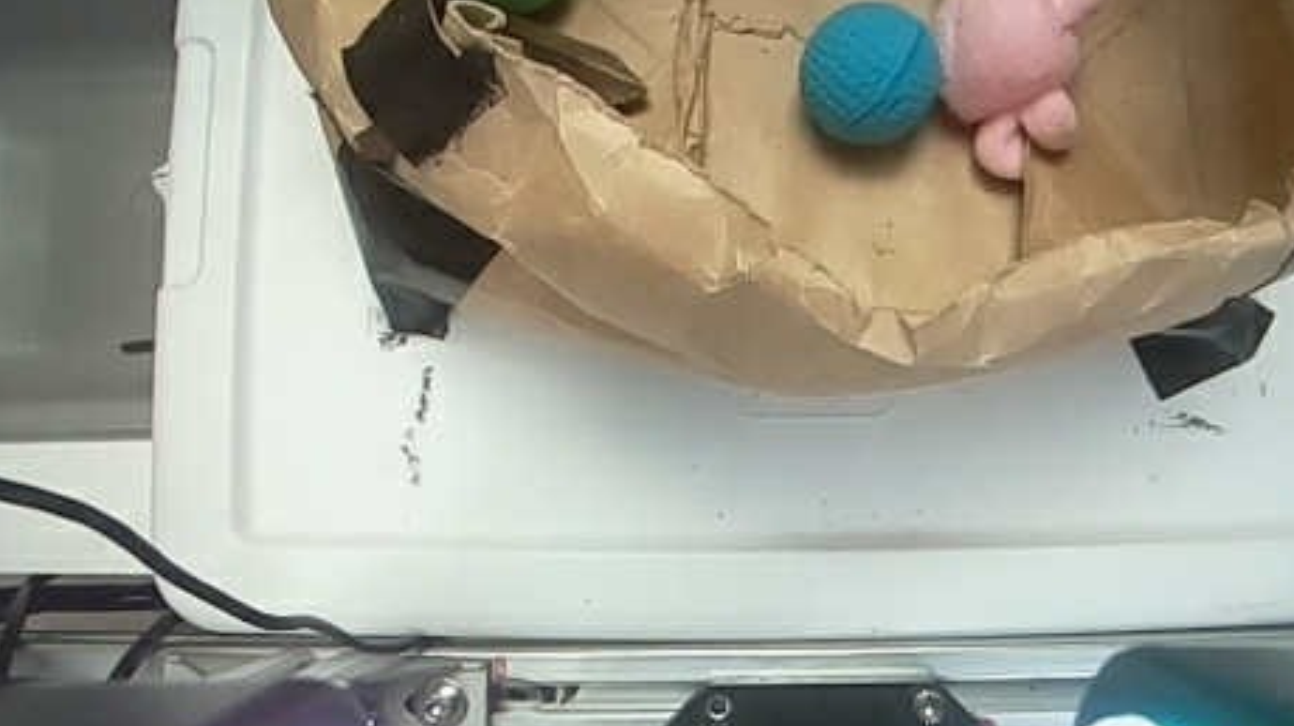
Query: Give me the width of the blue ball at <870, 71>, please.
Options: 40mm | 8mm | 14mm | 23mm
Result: 40mm
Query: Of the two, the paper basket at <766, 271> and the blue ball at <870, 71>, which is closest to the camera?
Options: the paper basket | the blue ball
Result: the paper basket
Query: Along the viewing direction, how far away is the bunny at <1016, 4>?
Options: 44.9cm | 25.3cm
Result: 25.3cm
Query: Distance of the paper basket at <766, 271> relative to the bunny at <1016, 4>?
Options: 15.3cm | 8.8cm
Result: 15.3cm
